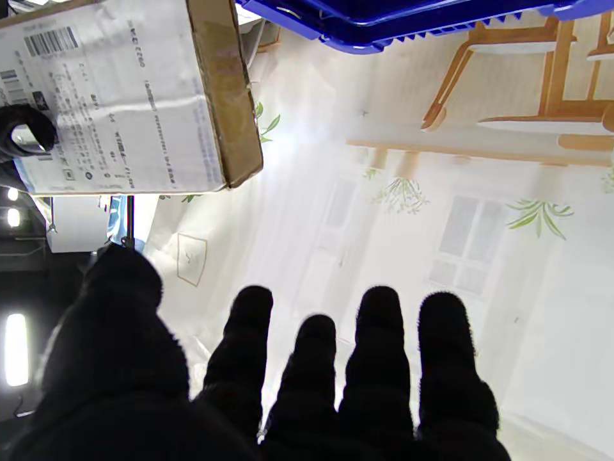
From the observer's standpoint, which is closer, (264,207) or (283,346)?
(283,346)

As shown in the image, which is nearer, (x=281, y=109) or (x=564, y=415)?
(x=564, y=415)

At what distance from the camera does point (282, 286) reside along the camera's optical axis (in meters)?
0.727

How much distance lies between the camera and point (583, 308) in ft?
1.515

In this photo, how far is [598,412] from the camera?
434 mm

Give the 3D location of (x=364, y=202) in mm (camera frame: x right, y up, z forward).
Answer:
(107, 51, 666)

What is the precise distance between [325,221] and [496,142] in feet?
1.040

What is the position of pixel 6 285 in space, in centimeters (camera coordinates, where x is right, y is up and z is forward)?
(-316.6, -58.1, 348.9)

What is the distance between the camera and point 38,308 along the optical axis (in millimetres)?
3514

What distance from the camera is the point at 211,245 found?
858 millimetres

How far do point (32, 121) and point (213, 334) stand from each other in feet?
2.383

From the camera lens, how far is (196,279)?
876 mm

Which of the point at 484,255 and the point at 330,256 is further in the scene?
the point at 330,256

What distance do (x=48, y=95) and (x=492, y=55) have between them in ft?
2.117

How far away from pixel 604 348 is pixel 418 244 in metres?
0.269

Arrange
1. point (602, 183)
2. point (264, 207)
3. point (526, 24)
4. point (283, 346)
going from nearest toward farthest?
point (602, 183) < point (526, 24) < point (283, 346) < point (264, 207)

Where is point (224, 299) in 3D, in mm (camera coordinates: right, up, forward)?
(-197, -164, 815)

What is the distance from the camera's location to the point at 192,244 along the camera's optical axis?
89.4 cm

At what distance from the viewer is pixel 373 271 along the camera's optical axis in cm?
62.6

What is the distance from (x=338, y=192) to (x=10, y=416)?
140.58 inches

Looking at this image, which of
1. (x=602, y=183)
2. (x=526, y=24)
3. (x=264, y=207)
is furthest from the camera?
(x=264, y=207)

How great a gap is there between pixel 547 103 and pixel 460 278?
0.950 ft

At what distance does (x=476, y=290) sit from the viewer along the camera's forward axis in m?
0.532
